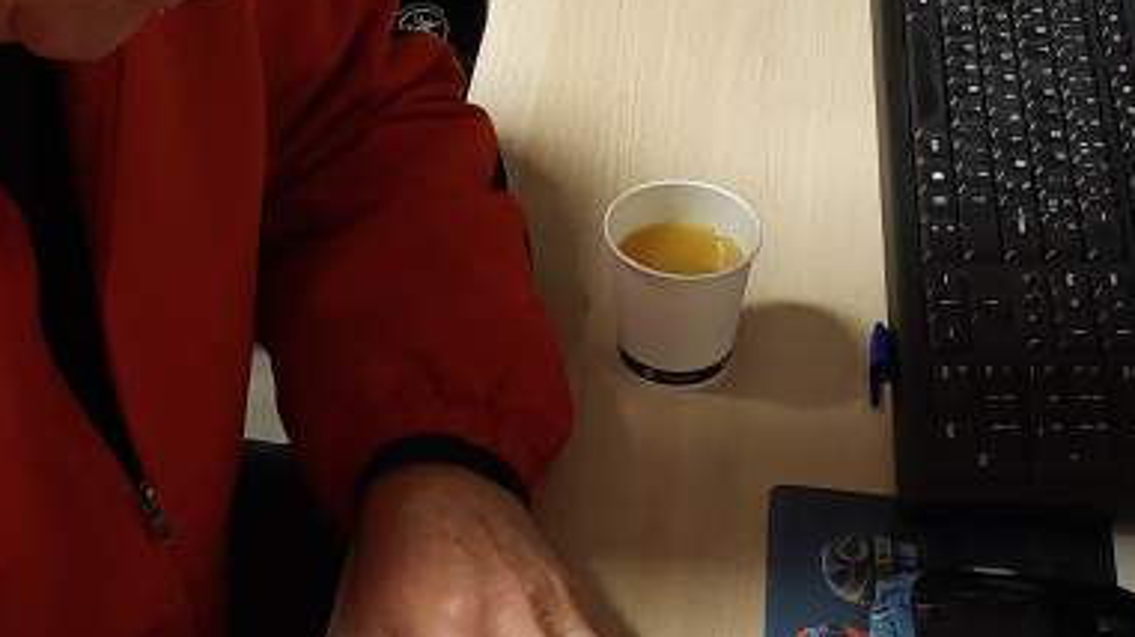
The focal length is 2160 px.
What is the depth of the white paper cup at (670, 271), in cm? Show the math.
Endpoints: (679, 181), (679, 387)
Real span ~ 10.6 cm
Span in the image = 387 - 181 = 206 px
Depth = focal length * real span / span in the image = 2160 * 10.6 / 206 = 111.1 cm
